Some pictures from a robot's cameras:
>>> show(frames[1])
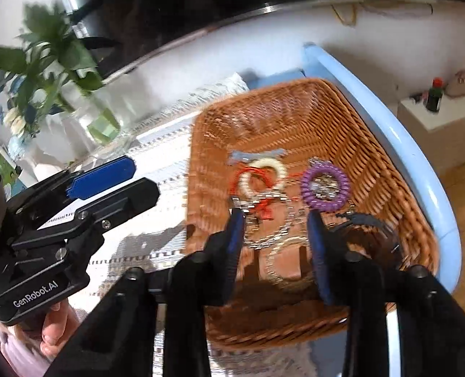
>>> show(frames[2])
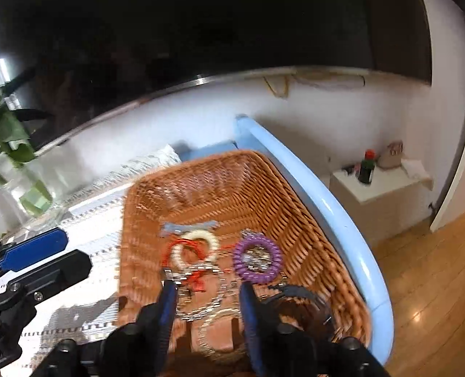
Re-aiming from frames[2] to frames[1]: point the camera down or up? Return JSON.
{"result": "down"}

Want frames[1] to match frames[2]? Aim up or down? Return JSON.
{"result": "up"}

